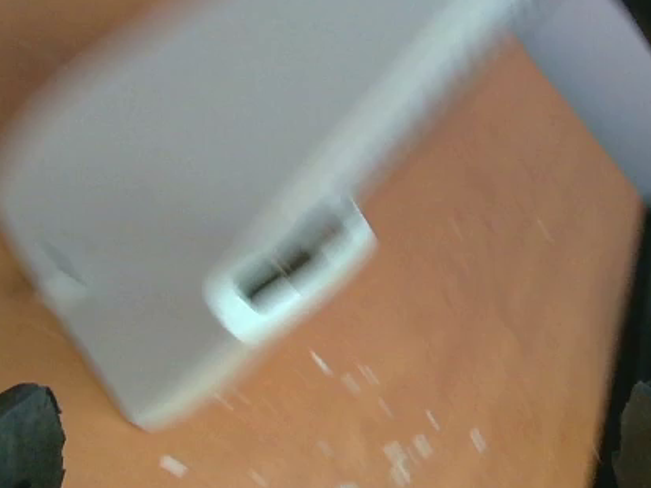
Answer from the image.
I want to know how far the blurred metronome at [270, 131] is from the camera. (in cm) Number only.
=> 14.8
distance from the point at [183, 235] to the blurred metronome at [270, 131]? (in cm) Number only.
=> 4.3
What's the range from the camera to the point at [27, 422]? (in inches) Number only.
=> 3.5
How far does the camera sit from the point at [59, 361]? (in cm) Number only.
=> 20.6
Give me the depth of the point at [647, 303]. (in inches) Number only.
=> 20.4
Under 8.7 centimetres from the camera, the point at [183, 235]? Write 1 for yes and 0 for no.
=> 0
